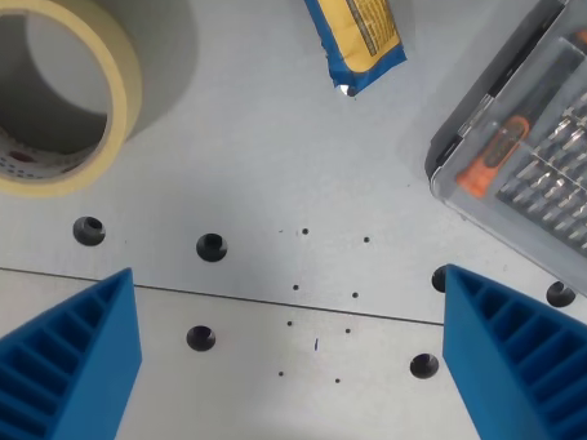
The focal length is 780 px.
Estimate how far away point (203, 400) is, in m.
0.49
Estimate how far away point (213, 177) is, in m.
0.43
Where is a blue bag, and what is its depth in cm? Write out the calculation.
Pixel: (351, 22)
Edges: (317, 28), (387, 2)
Apparent size = √((387 − 317)² + (28 − 2)²) = 75 px
Real size ≈ 3.5 cm
Distance from the camera = focal length × real size / apparent size = 780 × 3.5 / 75 = 36.4 cm
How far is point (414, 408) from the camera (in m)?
0.50
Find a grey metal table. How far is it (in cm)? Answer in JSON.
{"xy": [292, 192], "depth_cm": 44.0}
